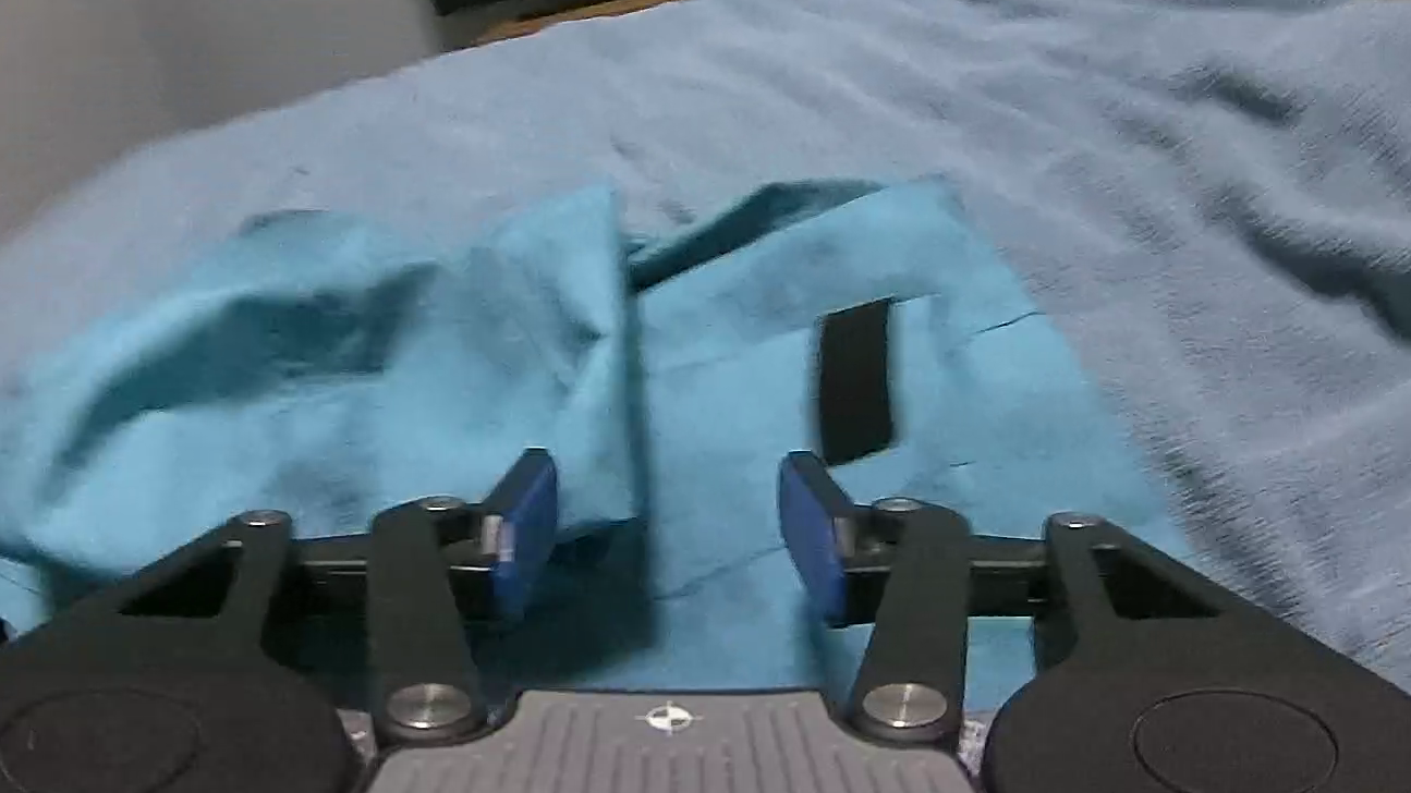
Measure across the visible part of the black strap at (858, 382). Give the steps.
Real size ≈ 2.4 cm
Opposite edges: (815, 382), (891, 382)
Apparent size = 891 − 815 = 76 px
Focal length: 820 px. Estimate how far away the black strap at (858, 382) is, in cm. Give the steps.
Depth = focal length × real size / apparent size = 820 × 2.4 / 76 = 25.9 cm
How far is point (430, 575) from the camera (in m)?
0.081
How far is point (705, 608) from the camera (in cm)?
22.0
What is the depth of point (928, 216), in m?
0.343
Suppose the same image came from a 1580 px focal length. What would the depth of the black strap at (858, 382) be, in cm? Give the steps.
Depth = focal length × real size / apparent size = 1580 × 2.4 / 76 = 49.9 cm
